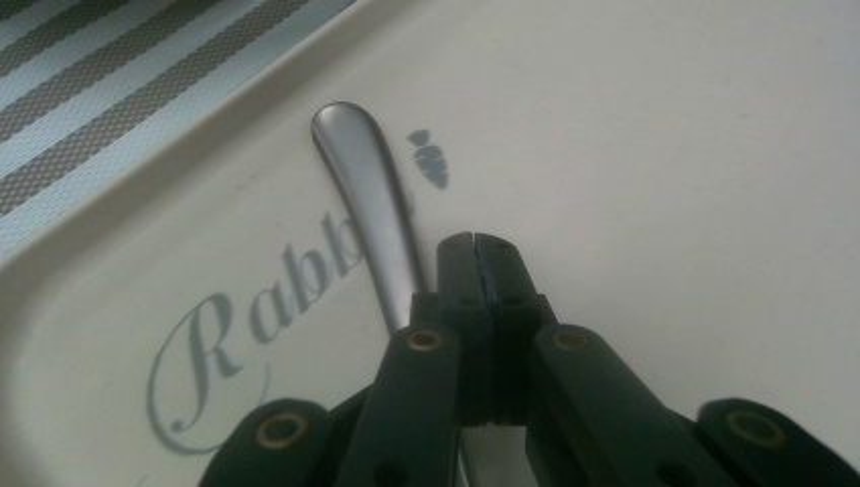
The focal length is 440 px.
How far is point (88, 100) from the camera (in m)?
0.136
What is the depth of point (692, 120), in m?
0.134
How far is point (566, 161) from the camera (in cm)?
12.8
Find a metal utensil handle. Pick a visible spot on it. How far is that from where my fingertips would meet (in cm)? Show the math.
Where the fingertips would meet: pixel (467, 273), depth ≈ 11.4 cm
Metal utensil handle: pixel (370, 193), depth ≈ 12.1 cm
Forward = object depth - fingertip depth = 12.1 - 11.4 = 0.7 cm
Right of the fingertips ≈ -2.6 cm
Down from the fingertips ≈ -2.1 cm
Straight-line distance = √(forward² + right² + down²) = √(0.7² + (-2.6)² + (-2.1)²) = 3.4 cm
